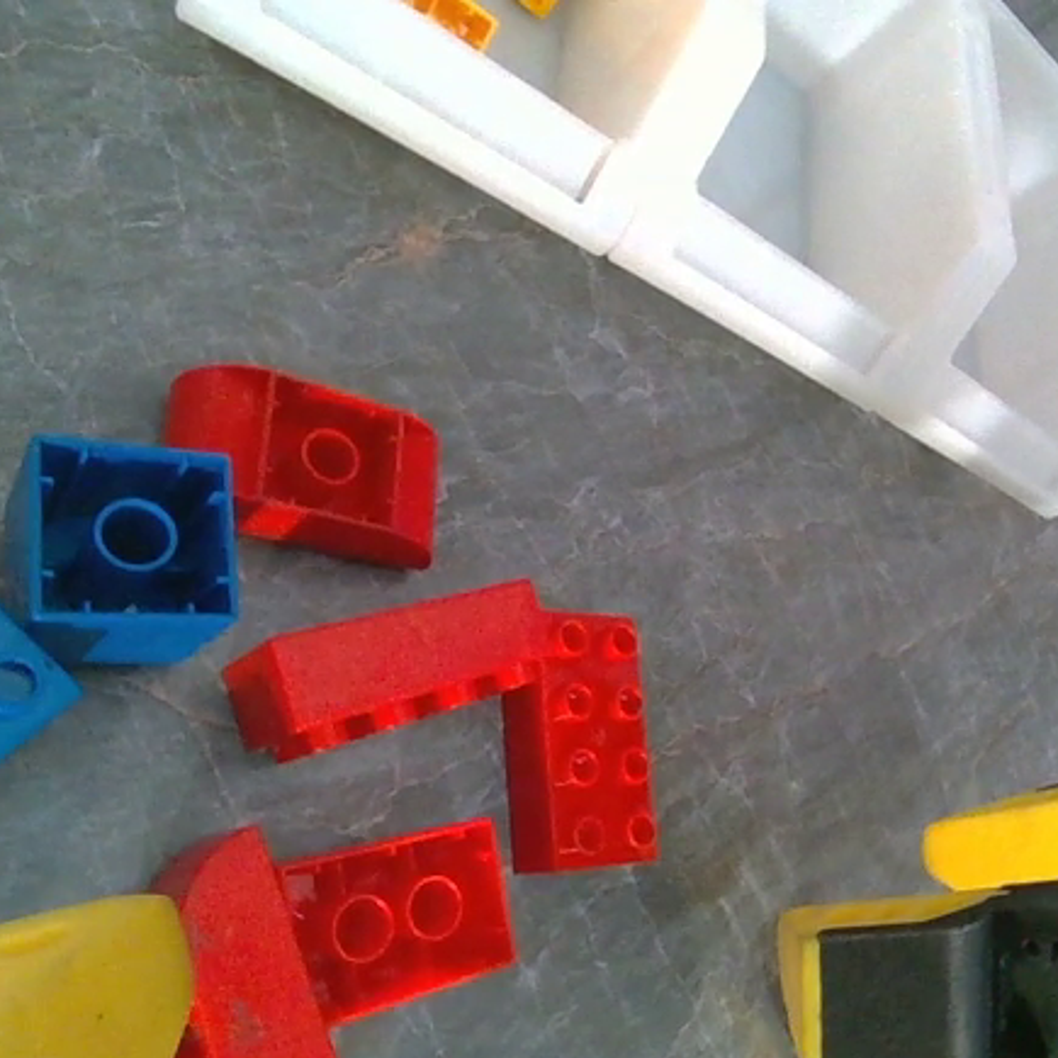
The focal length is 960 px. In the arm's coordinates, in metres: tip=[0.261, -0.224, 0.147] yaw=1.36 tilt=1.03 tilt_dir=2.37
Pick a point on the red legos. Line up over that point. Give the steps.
Red legos: at (577, 733)
Where the gripper would land: (269, 945)
Error right in the picture ≈ 0.074 m
Error up in the picture ≈ 0.050 m
Picture right, in the arm's axes = (cos(yaw), sin(yaw)) = (cos(1.36), sin(1.36)) = (0.209, 0.978)
Picture up, in the arm's axes = (-sin(yaw), cos(yaw)) = (-0.978, 0.209)
Move = error right · picture right + error up · picture up = 0.074 · (0.209, 0.978) + 0.050 · (-0.978, 0.209) = (-0.033, 0.083) m
Goal = tip + move = (0.261, -0.224) + (-0.033, 0.083) = (0.228, -0.141) m
Length of the move = √((-0.033)² + 0.083²) = 0.089 m
Lined up before moving (within 0.02 m)? 0.089 ≥ 0.02, so no
